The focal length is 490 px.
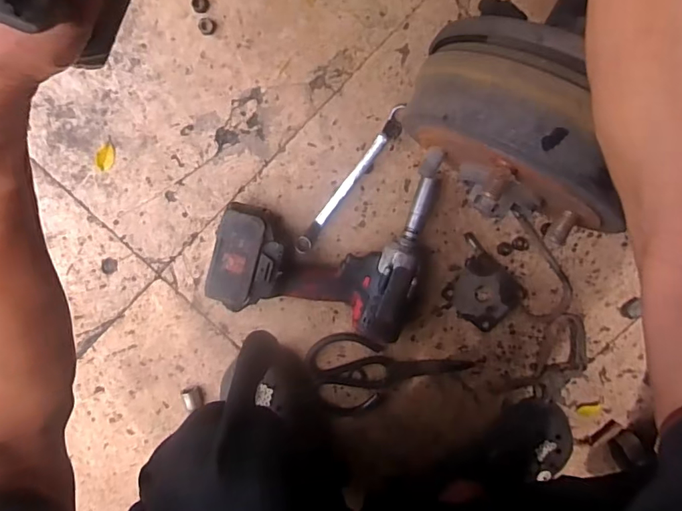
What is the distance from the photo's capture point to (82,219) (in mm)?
609

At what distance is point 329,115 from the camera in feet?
1.966

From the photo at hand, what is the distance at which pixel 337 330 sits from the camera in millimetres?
648

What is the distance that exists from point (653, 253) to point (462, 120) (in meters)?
0.121

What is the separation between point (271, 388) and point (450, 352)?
0.797ft

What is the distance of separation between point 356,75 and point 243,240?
242mm

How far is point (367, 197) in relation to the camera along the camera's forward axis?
2.033 feet

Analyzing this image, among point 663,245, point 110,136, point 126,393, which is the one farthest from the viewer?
point 126,393

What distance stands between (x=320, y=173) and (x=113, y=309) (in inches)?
12.61

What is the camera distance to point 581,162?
25.7 cm

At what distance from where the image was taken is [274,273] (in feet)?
1.851

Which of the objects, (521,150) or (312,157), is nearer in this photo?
(521,150)

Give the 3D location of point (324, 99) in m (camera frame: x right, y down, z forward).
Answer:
(-0.020, -0.190, 0.596)

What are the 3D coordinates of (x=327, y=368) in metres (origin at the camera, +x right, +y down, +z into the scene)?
(-0.018, 0.152, 0.658)

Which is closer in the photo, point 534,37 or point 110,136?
point 534,37

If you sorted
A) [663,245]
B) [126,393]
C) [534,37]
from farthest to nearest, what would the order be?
[126,393]
[534,37]
[663,245]

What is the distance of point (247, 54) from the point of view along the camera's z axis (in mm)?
583

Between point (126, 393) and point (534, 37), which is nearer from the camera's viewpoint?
point (534, 37)

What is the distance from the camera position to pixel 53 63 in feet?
0.652

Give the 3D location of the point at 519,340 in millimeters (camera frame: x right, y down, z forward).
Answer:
(240, 114, 658)

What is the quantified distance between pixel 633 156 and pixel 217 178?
1.616 ft

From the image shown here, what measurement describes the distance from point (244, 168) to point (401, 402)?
377mm

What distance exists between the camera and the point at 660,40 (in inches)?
7.00
